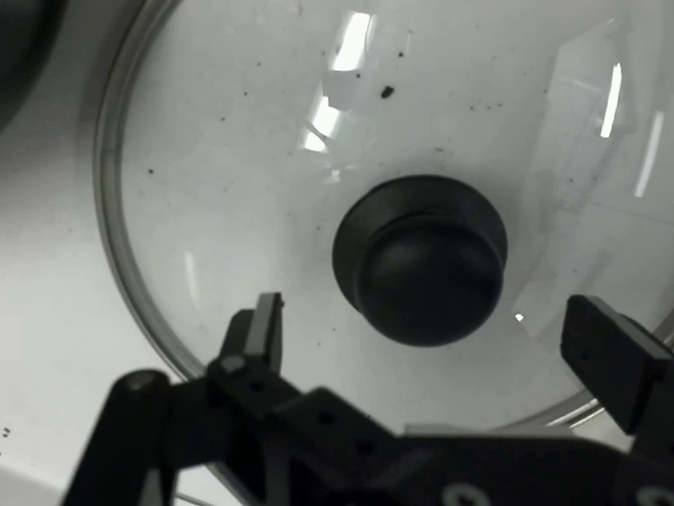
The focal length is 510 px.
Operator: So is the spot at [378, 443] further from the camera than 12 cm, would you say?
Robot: No.
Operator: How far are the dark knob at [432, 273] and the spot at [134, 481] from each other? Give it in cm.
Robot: Just about 11.9 cm.
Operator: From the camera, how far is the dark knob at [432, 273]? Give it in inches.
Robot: Somewhere near 7.0 in.
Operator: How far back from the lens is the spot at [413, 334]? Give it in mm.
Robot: 188 mm, roughly.
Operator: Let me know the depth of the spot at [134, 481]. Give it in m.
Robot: That's 0.082 m.
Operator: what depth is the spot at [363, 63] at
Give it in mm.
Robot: 188 mm.
